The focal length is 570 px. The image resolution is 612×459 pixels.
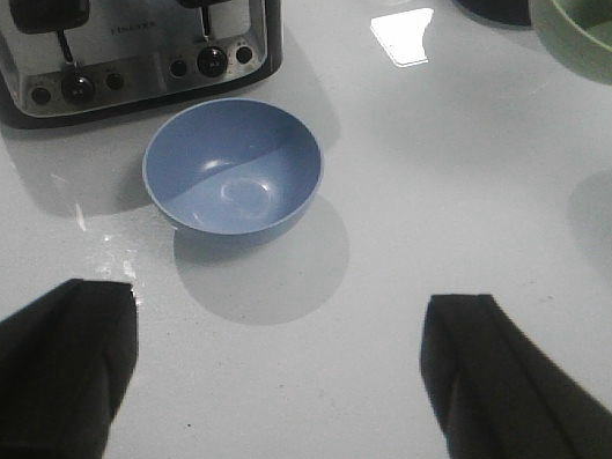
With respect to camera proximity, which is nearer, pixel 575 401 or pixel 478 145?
pixel 575 401

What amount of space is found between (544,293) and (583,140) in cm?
17.7

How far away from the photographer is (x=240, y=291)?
420 mm

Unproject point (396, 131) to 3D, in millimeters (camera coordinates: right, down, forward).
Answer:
(83, -91, 522)

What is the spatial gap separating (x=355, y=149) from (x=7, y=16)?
11.56 inches

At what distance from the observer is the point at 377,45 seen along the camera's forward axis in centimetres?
59.4

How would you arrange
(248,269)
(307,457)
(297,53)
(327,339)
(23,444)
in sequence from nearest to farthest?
(23,444) < (307,457) < (327,339) < (248,269) < (297,53)

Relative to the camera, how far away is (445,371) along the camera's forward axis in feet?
0.33

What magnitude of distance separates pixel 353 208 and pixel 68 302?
0.38 meters

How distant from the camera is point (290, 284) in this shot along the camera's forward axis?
42.5 cm

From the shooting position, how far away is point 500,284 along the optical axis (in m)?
0.43

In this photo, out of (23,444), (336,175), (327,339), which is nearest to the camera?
(23,444)

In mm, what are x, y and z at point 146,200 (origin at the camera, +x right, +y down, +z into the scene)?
(-131, -24, 463)

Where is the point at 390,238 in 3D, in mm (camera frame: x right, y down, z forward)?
(67, 7, 452)

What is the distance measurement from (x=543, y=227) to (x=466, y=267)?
3.13 inches

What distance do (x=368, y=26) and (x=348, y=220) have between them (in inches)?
10.47

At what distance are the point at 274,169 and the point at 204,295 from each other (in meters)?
0.12

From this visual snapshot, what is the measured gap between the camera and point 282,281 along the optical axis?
1.400 feet

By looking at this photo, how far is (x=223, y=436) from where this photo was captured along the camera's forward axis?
0.36m

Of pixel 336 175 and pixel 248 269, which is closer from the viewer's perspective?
pixel 248 269

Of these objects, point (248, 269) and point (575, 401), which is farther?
point (248, 269)

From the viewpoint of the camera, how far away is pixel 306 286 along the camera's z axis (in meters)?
0.42

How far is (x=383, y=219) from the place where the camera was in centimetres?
46.3
